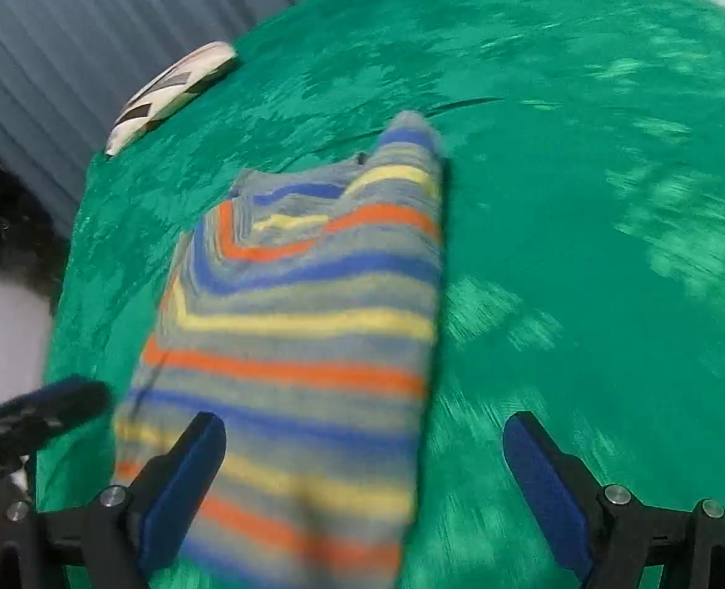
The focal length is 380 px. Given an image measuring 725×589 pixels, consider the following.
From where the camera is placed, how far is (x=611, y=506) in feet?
0.21

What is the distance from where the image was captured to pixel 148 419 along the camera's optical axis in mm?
201

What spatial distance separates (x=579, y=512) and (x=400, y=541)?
0.287 ft

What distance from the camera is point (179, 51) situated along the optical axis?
1408 mm

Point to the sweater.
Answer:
(308, 332)

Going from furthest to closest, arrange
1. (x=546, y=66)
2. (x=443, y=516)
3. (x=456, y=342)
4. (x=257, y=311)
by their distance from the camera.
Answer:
1. (x=546, y=66)
2. (x=257, y=311)
3. (x=456, y=342)
4. (x=443, y=516)

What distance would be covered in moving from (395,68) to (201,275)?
313mm

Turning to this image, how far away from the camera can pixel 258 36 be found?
2.950ft

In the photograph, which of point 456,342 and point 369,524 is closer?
point 369,524

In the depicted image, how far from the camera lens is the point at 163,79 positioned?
29.78 inches

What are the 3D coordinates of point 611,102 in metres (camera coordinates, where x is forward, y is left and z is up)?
(0.223, -0.196, 0.155)

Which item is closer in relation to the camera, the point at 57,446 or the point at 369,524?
the point at 369,524

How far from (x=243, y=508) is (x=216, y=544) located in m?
0.03

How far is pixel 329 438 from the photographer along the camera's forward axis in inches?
6.13

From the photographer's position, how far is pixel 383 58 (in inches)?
16.18

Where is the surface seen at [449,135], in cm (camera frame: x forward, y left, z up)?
(26.3, -6.5, 12.0)

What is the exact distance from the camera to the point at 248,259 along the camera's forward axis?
256 millimetres

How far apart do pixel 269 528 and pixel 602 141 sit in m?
0.30
